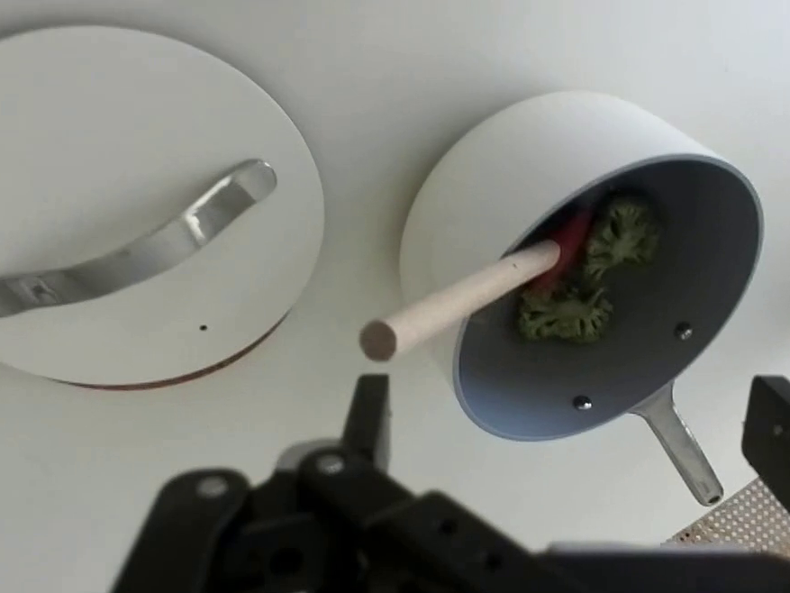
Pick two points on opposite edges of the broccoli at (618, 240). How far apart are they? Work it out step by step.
Physical size ≈ 4.3 cm
Endpoints: (606, 204), (626, 261)
Size in the image = √((626 − 606)² + (261 − 204)²) = 60 px
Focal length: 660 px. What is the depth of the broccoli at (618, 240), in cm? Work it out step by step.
Distance = focal length × physical size / size in the image = 660 × 4.3 / 60 = 47.3 cm
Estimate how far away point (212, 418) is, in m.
0.465
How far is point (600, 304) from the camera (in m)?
0.484
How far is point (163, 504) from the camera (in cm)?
10.3
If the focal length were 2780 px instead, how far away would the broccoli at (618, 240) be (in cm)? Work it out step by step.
Distance = focal length × physical size / size in the image = 2780 × 4.3 / 60 = 199.2 cm
